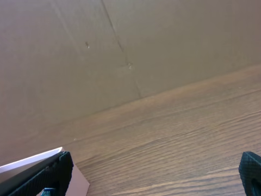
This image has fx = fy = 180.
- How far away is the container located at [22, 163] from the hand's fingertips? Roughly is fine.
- Around 35 cm
